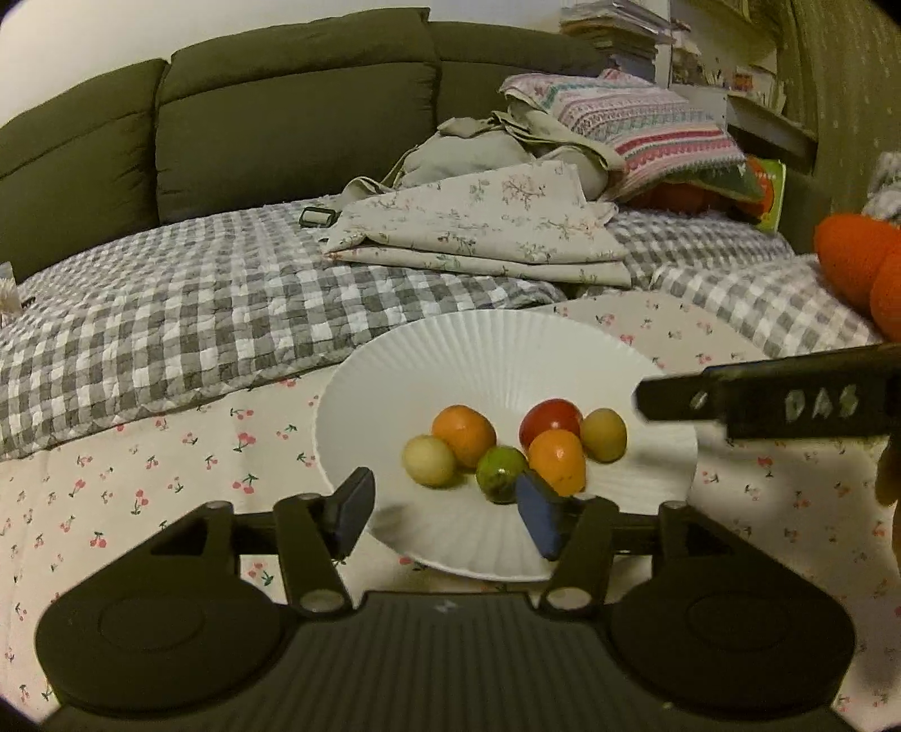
Would shifting the pale yellow fruit located at (429, 460) a little to the right in the picture bring it closer to the brownish fruit located at (604, 435) there? yes
Hooking the brownish fruit located at (604, 435) and towing it leftward across the picture would take it which way, away from the centre or toward the centre? toward the centre
